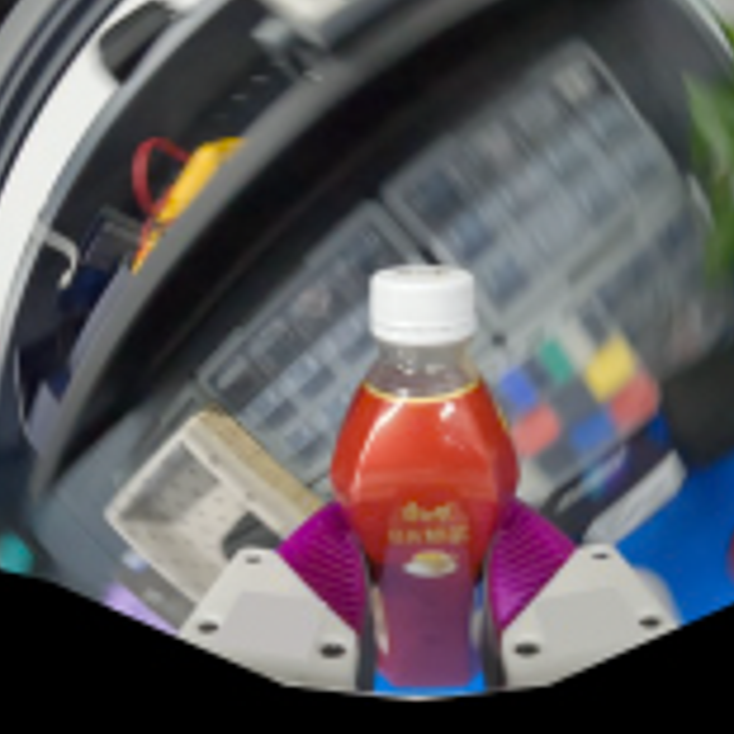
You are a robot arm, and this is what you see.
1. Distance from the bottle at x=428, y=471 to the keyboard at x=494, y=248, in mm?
About 320 mm.
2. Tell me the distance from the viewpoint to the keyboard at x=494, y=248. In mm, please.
About 366 mm.
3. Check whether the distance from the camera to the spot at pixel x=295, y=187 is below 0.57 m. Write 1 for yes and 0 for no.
1
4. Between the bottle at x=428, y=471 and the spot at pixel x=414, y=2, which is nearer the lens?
The bottle at x=428, y=471.
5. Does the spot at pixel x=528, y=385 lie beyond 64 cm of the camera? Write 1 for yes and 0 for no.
0
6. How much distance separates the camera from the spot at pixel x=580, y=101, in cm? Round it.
About 30 cm.
